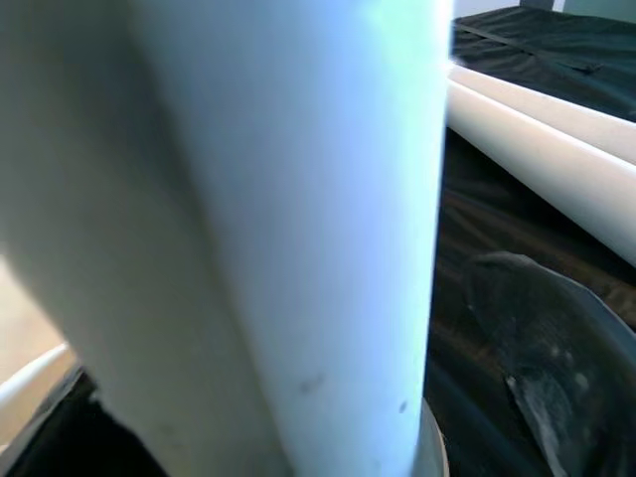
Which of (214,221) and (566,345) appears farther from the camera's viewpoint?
(566,345)

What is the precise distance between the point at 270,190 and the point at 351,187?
0.033 feet

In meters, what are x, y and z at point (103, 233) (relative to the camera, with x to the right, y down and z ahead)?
(-0.023, 0.000, 0.043)

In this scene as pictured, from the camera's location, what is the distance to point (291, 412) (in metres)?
0.05

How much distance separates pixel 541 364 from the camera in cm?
6.6

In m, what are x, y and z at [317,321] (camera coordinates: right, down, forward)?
(0.000, 0.010, 0.046)

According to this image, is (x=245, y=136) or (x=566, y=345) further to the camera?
(x=566, y=345)

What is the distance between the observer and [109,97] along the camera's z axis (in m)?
0.03

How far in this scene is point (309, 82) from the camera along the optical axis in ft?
0.12

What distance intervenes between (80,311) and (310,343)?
0.03 metres

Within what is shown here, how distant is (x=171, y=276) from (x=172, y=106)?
0.02 m

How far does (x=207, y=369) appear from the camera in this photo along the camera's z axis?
0.157 feet

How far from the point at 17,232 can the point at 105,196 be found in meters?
0.03

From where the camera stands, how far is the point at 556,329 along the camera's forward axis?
0.219 ft

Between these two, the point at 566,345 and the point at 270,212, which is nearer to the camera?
the point at 270,212

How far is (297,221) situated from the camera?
0.04m

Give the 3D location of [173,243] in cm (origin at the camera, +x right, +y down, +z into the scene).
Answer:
(-1.4, 0.1, 4.0)

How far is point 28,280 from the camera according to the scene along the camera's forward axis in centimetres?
6.8

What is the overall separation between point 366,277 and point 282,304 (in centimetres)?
1.2

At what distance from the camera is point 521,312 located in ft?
0.24
